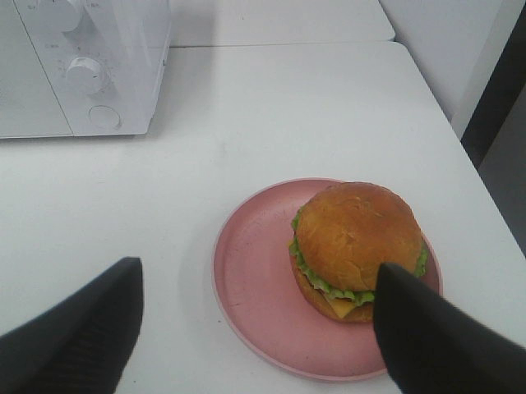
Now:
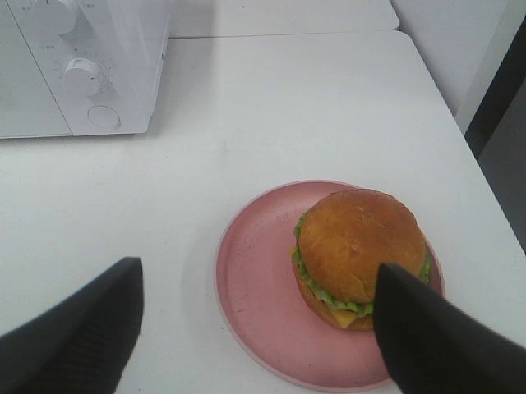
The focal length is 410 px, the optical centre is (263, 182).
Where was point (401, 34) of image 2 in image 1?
[397, 45]
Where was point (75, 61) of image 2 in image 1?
[78, 59]
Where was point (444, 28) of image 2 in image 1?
[438, 36]
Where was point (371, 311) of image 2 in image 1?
[368, 299]
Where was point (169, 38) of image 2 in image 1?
[170, 47]
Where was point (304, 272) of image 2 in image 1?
[301, 263]
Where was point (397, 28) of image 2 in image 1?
[393, 38]
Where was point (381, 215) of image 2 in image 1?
[377, 204]
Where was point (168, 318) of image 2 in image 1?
[165, 311]
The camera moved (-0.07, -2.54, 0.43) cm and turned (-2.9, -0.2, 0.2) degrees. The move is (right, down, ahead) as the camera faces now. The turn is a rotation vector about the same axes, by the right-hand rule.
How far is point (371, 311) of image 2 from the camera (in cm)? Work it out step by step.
In image 1: (368, 299)
Lens distortion: small
Corrected for the turn = (368, 299) rotated by (2.9, 0.2, -0.2) degrees = (369, 277)
Disparity in y = 277 - 311 = -34 px
Pixels from centre = 277 - 182 = 95 px
Depth = (focal length * move down - pixels from centre * move ahead) / disparity = (410 * (-2.54) - 95 * 0.43) / (-34) = (-1041.4 - 40.85) / (-34) = -1082.25 / (-34) = 31.8 cm
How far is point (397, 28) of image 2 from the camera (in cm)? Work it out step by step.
In image 1: (393, 38)
Lens distortion: small
Corrected for the turn = (393, 38) rotated by (2.9, 0.2, -0.2) degrees = (397, 14)
Disparity in y = 14 - 28 = -14 px
Pixels from centre = 14 - 182 = -168 px
Depth = (focal length * move down - pixels from centre * move ahead) / disparity = (410 * (-2.54) - (-168) * 0.43) / (-14) = (-1041.4 - (-72.24)) / (-14) = -969.16 / (-14) = 69.2 cm
